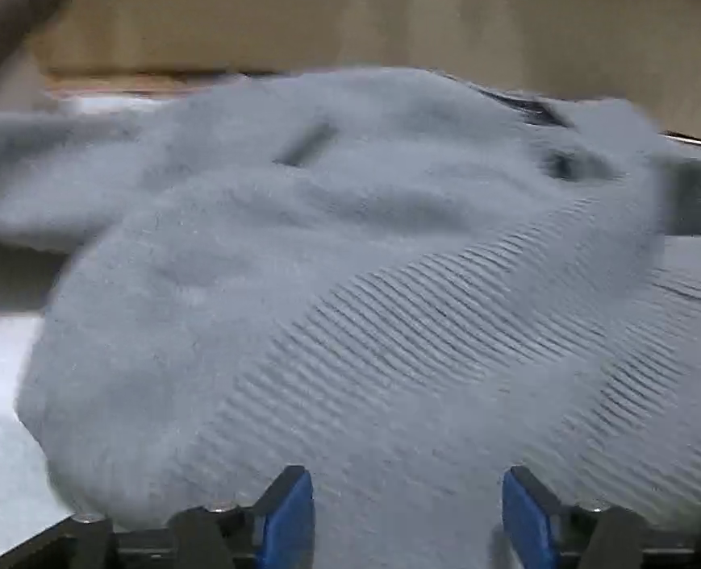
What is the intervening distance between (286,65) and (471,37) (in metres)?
0.186

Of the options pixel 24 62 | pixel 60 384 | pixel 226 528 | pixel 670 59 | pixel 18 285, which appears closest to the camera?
pixel 226 528

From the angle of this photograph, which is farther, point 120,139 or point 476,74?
point 476,74

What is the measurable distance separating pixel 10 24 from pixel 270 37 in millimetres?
267

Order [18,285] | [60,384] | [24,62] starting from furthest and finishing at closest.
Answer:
[24,62]
[18,285]
[60,384]

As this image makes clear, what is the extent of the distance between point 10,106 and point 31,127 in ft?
0.520

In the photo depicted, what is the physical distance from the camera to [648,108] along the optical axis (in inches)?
22.79

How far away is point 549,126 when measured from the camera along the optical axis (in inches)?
17.33

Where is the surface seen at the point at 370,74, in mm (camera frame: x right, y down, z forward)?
(14, -169, 464)

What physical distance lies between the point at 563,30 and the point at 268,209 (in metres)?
0.418

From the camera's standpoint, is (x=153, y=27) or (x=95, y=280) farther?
(x=153, y=27)

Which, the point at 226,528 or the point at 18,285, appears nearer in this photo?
the point at 226,528

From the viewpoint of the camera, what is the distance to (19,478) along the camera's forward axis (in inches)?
9.20

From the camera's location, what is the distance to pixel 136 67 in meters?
0.590

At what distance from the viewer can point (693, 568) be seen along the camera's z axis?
0.077 metres

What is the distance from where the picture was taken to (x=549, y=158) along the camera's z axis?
420 mm

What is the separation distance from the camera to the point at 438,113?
439 mm

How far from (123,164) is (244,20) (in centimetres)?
30.3

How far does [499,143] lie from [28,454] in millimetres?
367

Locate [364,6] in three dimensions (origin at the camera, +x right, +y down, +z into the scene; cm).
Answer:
(0.9, -27.2, 54.3)

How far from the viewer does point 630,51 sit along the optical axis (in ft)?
1.787

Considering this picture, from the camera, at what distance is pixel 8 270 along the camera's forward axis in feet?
1.118

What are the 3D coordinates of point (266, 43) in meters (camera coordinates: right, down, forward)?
(-0.087, -0.244, 0.572)
